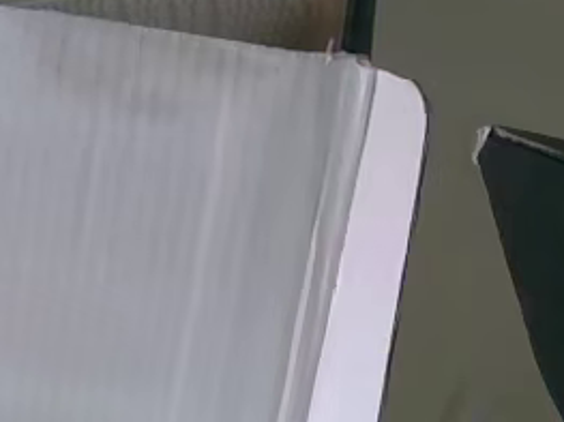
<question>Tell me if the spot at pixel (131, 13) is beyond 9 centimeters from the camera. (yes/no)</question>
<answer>Yes.</answer>
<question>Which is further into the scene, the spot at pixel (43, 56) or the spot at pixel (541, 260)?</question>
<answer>spot at pixel (43, 56)</answer>
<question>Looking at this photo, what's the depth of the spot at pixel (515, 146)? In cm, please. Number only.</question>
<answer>10.2</answer>
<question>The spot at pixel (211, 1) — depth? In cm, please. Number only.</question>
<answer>19.0</answer>
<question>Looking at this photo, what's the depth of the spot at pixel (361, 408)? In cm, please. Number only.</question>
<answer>17.3</answer>
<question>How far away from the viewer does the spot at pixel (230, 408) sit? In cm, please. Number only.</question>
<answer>18.2</answer>
